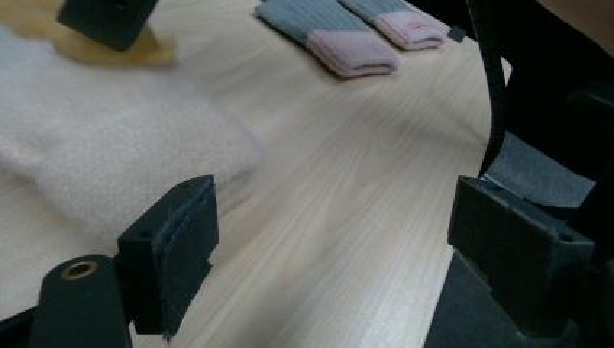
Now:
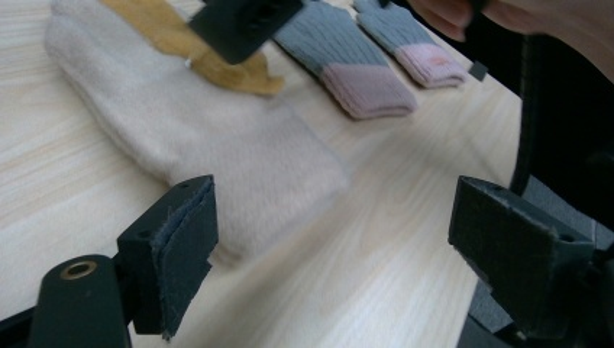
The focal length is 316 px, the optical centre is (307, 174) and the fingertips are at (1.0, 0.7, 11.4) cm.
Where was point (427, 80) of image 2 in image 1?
[407, 42]
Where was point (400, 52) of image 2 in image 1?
[379, 20]
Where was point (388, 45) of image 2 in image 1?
[368, 15]
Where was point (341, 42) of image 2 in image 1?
[322, 15]
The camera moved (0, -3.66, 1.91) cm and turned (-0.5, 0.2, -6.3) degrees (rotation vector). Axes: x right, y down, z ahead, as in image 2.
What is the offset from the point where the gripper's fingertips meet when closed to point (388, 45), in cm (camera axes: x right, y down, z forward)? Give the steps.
In image 1: (368, 15)
Lens distortion: small
Corrected for the turn = (368, 15) rotated by (0.5, -0.2, 6.3) degrees = (384, 19)
Shift in y = 19 - 45 = -26 px
Pixels from centre = 19 - 174 = -155 px
Depth = (focal length * move down - pixels from centre * move ahead) / shift = (316 * (-3.66) - (-155) * 1.91) / (-26) = (-1156.56 - (-296.05)) / (-26) = -860.51 / (-26) = 33.1 cm
Right of the camera = (x - centre x) * depth / focal length = (388 - 307) * 33.1 / 316 = 8.5 cm
Down from the camera = (y - centre y) * depth / focal length = (45 - 174) * 33.1 / 316 = -13.5 cm
Offset = (right, down, depth) - fingertips = (8.5, -13.5, 33.1) - (1.0, 0.7, 11.4) = (7.5, -14.2, 21.7) cm
If I closed now, would that point be between the fingertips? no
